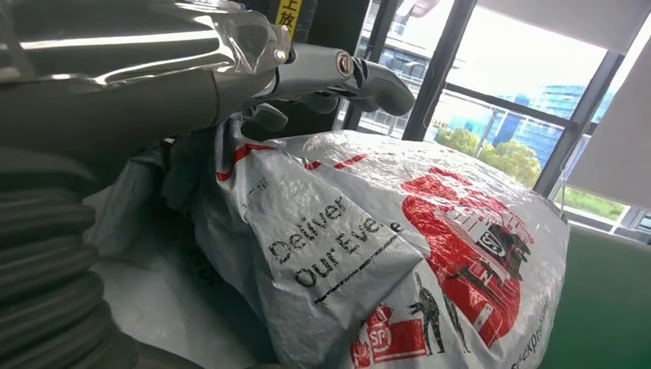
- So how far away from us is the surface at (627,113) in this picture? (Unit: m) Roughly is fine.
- 2.1 metres.
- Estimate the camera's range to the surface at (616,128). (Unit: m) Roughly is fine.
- 2.1 metres.
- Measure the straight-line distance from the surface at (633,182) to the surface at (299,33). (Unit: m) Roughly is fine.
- 2.8 metres.
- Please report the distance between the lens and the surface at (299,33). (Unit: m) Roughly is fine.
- 0.4 metres.
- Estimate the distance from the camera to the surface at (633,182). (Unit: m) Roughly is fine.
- 2.2 metres.
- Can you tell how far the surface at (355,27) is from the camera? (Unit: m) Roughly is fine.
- 0.3 metres.
